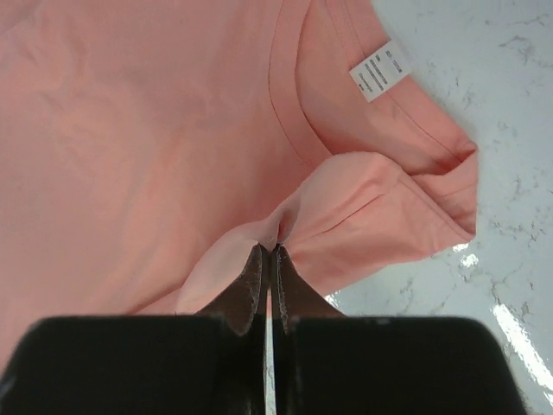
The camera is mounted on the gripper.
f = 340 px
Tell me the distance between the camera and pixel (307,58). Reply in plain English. The photo places pixel (307,58) at a depth of 23.7 centimetres.
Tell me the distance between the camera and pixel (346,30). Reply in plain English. The photo places pixel (346,30) at a depth of 22.7 centimetres.
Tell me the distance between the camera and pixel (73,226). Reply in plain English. The photo places pixel (73,226) at a depth of 32.4 centimetres.
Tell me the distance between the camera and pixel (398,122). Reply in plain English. The photo places pixel (398,122) at a depth of 24.0 centimetres.
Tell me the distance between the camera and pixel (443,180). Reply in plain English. The photo places pixel (443,180) at a depth of 23.5 centimetres.
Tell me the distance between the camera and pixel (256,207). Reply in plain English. The photo places pixel (256,207) at a depth of 28.2 centimetres.
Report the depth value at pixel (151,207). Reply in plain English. Pixel (151,207) is at a depth of 30.1 centimetres.
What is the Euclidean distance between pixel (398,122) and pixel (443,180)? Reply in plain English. The real-world distance between pixel (398,122) and pixel (443,180) is approximately 5.1 centimetres.
